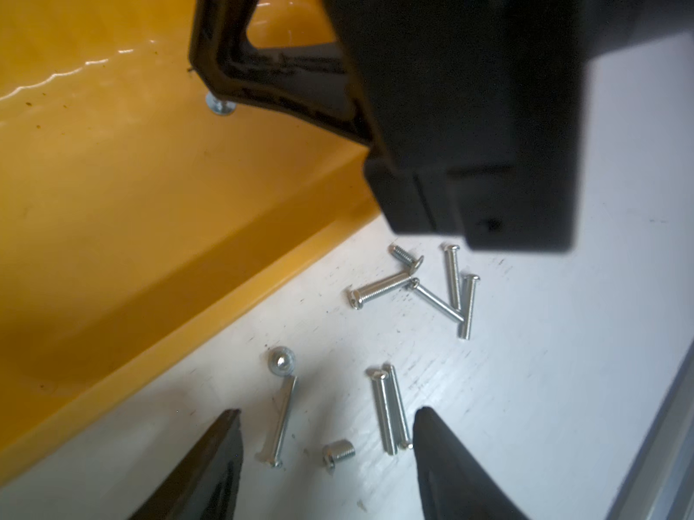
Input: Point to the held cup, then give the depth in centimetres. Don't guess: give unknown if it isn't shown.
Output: unknown
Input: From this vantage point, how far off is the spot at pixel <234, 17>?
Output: That's 7.4 cm.
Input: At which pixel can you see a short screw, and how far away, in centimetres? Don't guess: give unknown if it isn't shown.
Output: <338, 454>, 12.4 cm
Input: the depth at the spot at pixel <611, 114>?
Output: About 23.3 cm.
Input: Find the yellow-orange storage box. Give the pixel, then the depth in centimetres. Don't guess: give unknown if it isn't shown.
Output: <54, 203>, 12.0 cm
